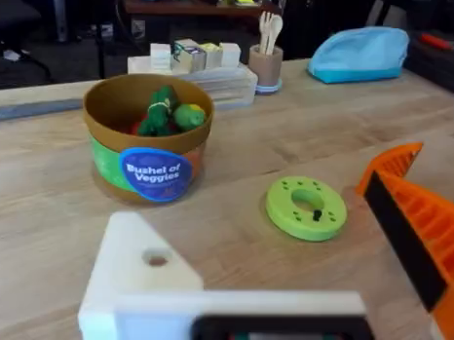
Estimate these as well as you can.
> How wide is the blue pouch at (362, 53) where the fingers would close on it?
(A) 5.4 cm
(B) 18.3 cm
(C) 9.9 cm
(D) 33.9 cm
(C) 9.9 cm
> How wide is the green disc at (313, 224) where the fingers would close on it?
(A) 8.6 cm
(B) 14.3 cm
(A) 8.6 cm
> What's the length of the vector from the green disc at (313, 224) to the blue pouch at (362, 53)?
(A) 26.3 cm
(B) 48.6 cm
(B) 48.6 cm
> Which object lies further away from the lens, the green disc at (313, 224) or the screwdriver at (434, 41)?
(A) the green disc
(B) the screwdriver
(B) the screwdriver
